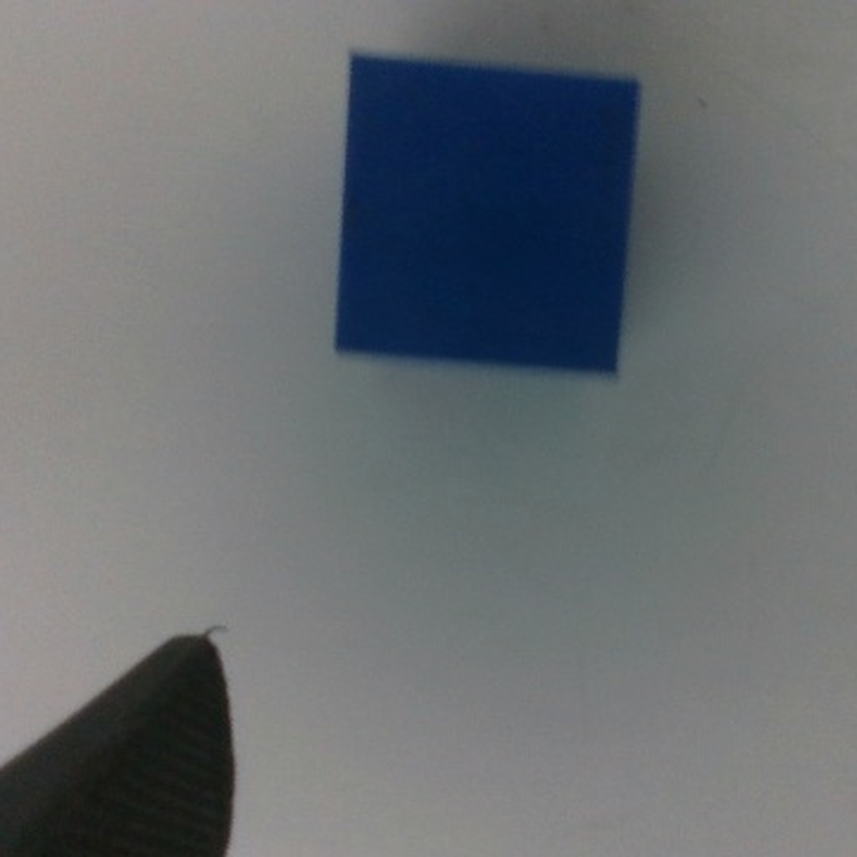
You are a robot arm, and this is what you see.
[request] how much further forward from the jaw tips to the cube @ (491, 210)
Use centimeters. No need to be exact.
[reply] 8cm
